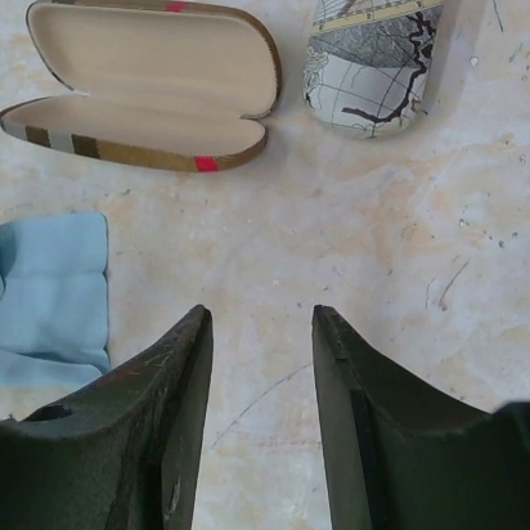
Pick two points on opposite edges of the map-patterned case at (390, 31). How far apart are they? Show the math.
Actual span ≈ 5.8 cm
Opposite edges: (316, 15), (434, 41)
Span in the image = √((434 - 316)² + (41 - 15)²) = 121 px
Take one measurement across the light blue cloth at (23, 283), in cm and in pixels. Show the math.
Actual span ≈ 10.8 cm
Opposite edges: (23, 219), (25, 385)
Span in the image = √((25 - 23)² + (385 - 219)²) = 166 px
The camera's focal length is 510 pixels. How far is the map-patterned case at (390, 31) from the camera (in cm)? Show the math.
Depth = focal length · actual span / span in the image = 510 · 5.8 / 121 = 24.4 cm
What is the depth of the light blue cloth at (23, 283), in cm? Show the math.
Depth = focal length · actual span / span in the image = 510 · 10.8 / 166 = 33.2 cm
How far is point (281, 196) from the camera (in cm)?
27.9
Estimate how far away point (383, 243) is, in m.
0.26
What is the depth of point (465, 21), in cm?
25.8
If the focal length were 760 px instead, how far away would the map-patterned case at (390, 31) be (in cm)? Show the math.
Depth = focal length · actual span / span in the image = 760 · 5.8 / 121 = 36.4 cm
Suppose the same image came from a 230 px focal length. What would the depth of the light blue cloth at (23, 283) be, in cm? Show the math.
Depth = focal length · actual span / span in the image = 230 · 10.8 / 166 = 15.0 cm
